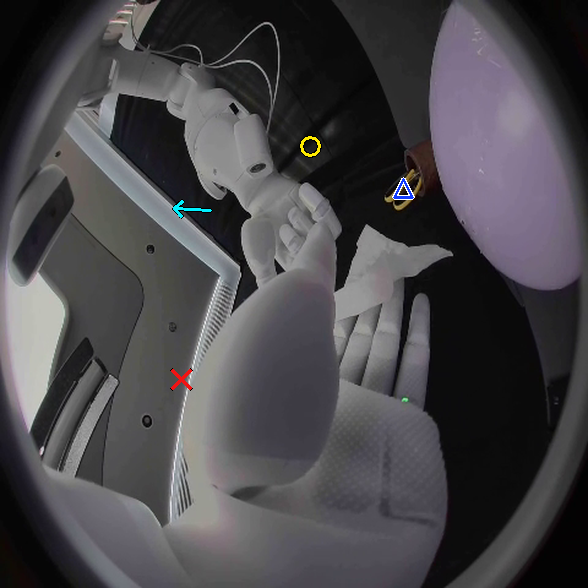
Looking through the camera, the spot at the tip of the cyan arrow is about 120.7 cm away.
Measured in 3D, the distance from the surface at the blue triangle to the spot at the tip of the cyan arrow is 168.3 cm.
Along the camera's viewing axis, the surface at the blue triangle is 25.1 cm out.
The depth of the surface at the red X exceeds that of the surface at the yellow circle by 16.3 cm.
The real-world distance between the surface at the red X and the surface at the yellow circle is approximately 156.9 cm.
